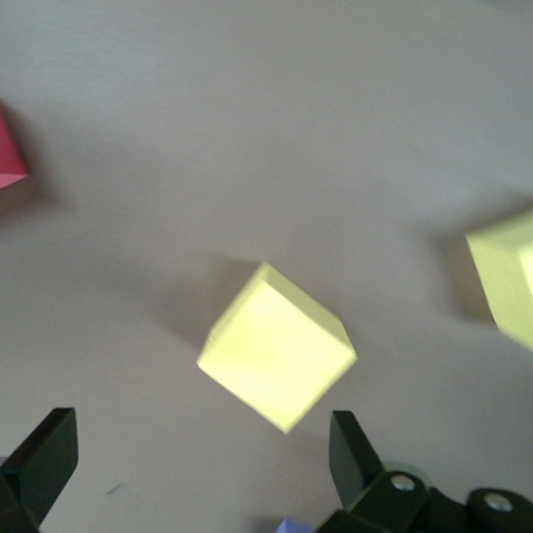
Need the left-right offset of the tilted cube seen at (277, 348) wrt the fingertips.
3.4 cm to the right, roughly.
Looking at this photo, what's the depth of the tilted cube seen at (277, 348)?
Looks like 22.3 cm.
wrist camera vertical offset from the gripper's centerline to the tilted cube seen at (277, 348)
Looks like 1.7 cm up.
